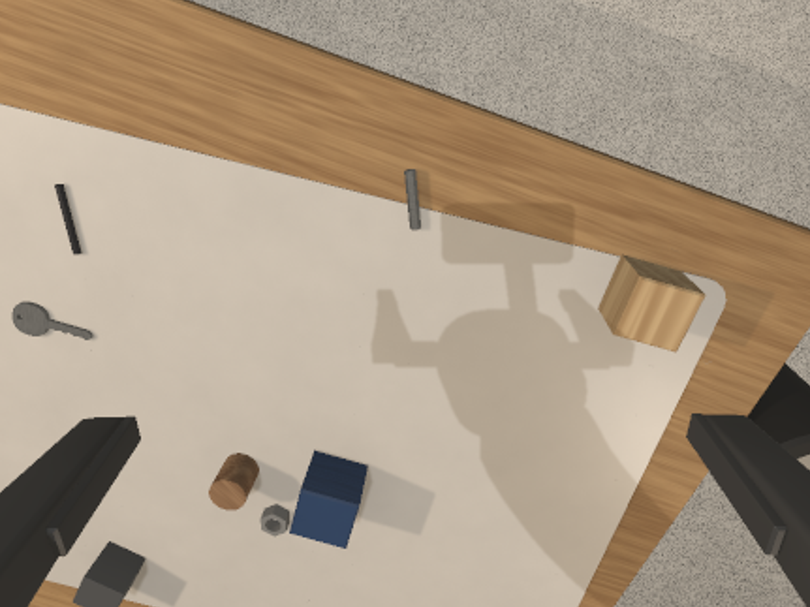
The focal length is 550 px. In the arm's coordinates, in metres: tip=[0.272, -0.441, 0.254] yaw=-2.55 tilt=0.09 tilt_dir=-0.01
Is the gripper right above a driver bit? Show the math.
Driver bit: at (412, 198)
Where the gripper would land: (441, 163)
Offset right in the image ≈ -0.017 m
Offset up in the image ≈ -0.019 m
Image right, in the arm's axes = (cos(yaw), sin(yaw)) = (cos(-2.55), sin(-2.55)) = (-0.830, -0.558)
Image up, in the arm's axes = (-sin(yaw), cos(yaw)) = (0.558, -0.830)
Move = offset right × image right + offset up × image up = -0.017 × (-0.830, -0.558) + (-0.019) × (0.558, -0.830) = (0.004, 0.025) m
Goal = tip + move = (0.272, -0.441) + (0.004, 0.025) = (0.276, -0.416) m
Distance to move = √(0.004² + 0.025²) = 0.025 m
Lined up (within 0.02 m)? 0.025 ≥ 0.02, so no
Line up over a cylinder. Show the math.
Cylinder: at (233, 482)
Where the gripper would land: (441, 163)
Offset right in the image ≈ -0.139 m
Offset up in the image ≈ -0.216 m
Image right, in the arm's axes = (cos(yaw), sin(yaw)) = (cos(-2.55), sin(-2.55)) = (-0.830, -0.558)
Image up, in the arm's axes = (-sin(yaw), cos(yaw)) = (0.558, -0.830)
Move = offset right × image right + offset up × image up = -0.139 × (-0.830, -0.558) + (-0.216) × (0.558, -0.830) = (-0.005, 0.257) m
Goal = tip + move = (0.272, -0.441) + (-0.005, 0.257) = (0.267, -0.184) m
Distance to move = √((-0.005)² + 0.257²) = 0.257 m
Lined up already (within 0.02 m)? 0.257 ≥ 0.02, so no
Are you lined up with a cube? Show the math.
Cube: at (651, 303)
Where the gripper would land: (441, 163)
Offset right in the image ≈ 0.115 m
Offset up in the image ≈ -0.068 m
Image right, in the arm's axes = (cos(yaw), sin(yaw)) = (cos(-2.55), sin(-2.55)) = (-0.830, -0.558)
Image up, in the arm's axes = (-sin(yaw), cos(yaw)) = (0.558, -0.830)
Move = offset right × image right + offset up × image up = 0.115 × (-0.830, -0.558) + (-0.068) × (0.558, -0.830) = (-0.133, -0.008) m
Goal = tip + move = (0.272, -0.441) + (-0.133, -0.008) = (0.139, -0.449) m
Distance to move = √((-0.133)² + (-0.008)²) = 0.133 m
Lined up (within 0.02 m)? 0.133 ≥ 0.02, so no
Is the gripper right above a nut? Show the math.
Nut: at (279, 523)
Where the gripper would land: (441, 163)
Offset right in the image ≈ -0.121 m
Offset up in the image ≈ -0.277 m
Image right, in the arm's axes = (cos(yaw), sin(yaw)) = (cos(-2.55), sin(-2.55)) = (-0.830, -0.558)
Image up, in the arm's axes = (-sin(yaw), cos(yaw)) = (0.558, -0.830)
Move = offset right × image right + offset up × image up = -0.121 × (-0.830, -0.558) + (-0.277) × (0.558, -0.830) = (-0.054, 0.297) m
Goal = tip + move = (0.272, -0.441) + (-0.054, 0.297) = (0.218, -0.144) m
Distance to move = √((-0.054)² + 0.297²) = 0.302 m
Lined up (within 0.02 m)? 0.302 ≥ 0.02, so no
